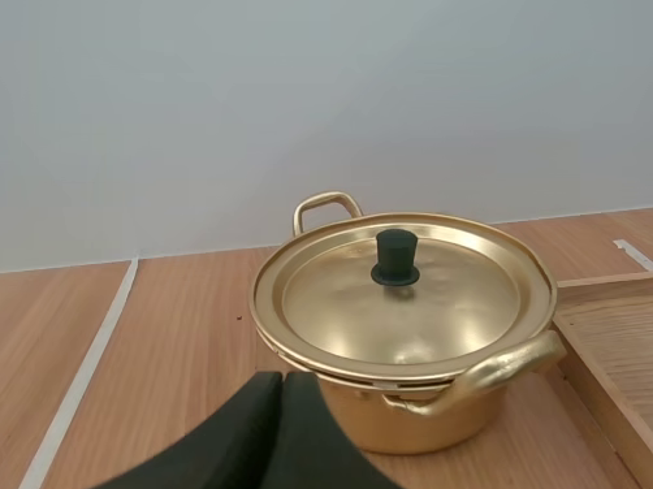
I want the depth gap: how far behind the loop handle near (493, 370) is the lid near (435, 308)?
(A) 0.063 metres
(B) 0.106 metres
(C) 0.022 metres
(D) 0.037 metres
A

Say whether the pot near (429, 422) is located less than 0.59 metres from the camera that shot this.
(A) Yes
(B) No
A

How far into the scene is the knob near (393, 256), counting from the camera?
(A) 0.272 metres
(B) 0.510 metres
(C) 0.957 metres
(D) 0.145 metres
A

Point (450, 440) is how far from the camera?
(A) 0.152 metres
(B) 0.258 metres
B

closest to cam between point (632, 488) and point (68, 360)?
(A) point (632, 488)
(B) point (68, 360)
A

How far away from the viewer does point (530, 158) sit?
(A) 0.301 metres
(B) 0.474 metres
B

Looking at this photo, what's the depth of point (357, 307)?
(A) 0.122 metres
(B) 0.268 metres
B

